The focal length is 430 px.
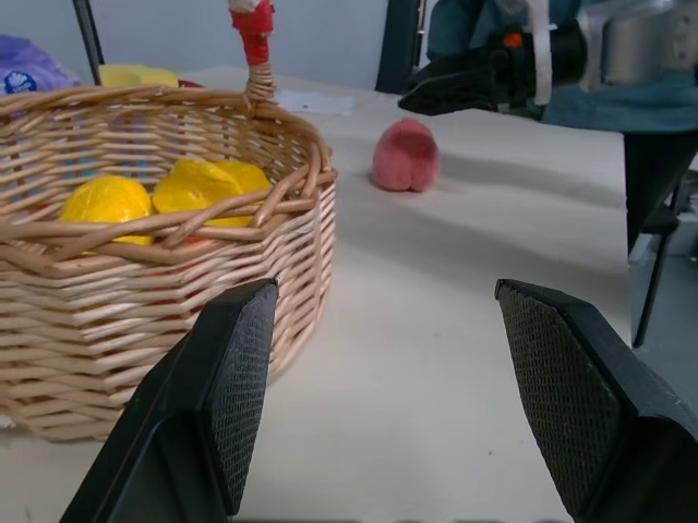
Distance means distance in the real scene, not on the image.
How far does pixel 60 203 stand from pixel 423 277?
0.24 m

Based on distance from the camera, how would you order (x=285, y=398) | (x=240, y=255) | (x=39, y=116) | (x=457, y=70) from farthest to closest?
(x=457, y=70) > (x=39, y=116) > (x=285, y=398) > (x=240, y=255)

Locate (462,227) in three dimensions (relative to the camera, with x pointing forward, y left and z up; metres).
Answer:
(0.358, -0.095, 0.030)

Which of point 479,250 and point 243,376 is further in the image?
point 479,250

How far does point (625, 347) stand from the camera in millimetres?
67

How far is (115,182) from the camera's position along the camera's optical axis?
25.4 centimetres

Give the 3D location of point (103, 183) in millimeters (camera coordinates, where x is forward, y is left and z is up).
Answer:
(252, 144, 47)

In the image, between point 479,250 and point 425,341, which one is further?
point 479,250

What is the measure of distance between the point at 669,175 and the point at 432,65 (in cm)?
77.7

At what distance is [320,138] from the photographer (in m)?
0.22

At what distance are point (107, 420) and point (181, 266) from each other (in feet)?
0.24

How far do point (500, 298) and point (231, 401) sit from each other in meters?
0.07

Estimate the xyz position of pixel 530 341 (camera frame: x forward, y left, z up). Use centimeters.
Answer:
(8.8, -3.7, -1.6)

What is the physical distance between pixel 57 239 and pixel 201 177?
0.14m

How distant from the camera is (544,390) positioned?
0.08 metres

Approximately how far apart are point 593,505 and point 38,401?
0.590 feet

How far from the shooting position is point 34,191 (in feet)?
0.86

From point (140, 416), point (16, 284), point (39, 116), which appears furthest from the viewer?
point (39, 116)

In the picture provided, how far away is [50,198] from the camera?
270 millimetres

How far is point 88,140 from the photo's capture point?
27.7 centimetres

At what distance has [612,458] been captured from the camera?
6.1 cm

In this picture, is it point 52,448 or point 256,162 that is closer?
point 52,448

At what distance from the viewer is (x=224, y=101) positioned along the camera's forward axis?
267 millimetres
